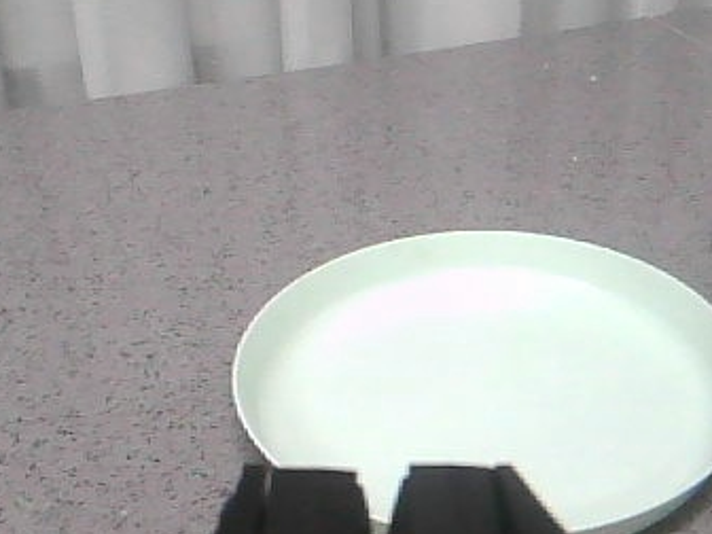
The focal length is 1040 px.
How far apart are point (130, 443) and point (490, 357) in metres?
0.14

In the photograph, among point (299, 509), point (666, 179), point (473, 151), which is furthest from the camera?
point (473, 151)

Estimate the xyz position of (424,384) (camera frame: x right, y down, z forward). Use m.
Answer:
(0.026, 0.044, 0.388)

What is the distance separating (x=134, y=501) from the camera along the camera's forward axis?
347mm

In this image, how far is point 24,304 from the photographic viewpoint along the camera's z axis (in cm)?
46.2

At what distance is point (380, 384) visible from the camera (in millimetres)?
389

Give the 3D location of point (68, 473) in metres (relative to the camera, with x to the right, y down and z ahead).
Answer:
(-0.099, 0.072, 0.362)

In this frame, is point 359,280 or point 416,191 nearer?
point 359,280

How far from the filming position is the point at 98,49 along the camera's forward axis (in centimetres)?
66.7

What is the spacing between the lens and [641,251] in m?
0.47

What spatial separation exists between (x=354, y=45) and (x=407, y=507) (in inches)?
25.25

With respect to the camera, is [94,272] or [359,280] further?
[94,272]

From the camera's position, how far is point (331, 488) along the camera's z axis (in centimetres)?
10.8

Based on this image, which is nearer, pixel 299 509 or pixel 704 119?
pixel 299 509

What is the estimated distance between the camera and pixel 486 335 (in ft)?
1.35

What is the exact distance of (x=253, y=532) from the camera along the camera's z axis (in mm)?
98

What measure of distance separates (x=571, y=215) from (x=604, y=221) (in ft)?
0.06

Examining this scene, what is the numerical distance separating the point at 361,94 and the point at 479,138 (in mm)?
106

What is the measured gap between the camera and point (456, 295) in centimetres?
43.7

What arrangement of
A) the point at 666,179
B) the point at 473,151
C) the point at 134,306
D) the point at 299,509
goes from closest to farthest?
the point at 299,509 < the point at 134,306 < the point at 666,179 < the point at 473,151

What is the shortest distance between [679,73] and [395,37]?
19.8 centimetres

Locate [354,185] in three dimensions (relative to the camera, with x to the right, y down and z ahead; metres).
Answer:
(-0.001, -0.043, 0.549)

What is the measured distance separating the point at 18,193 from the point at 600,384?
33.5 centimetres
